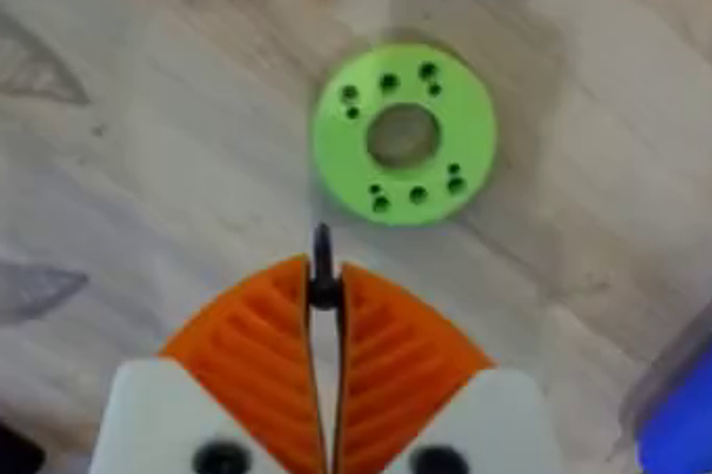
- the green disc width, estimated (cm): 8.8
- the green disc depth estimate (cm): 35.7
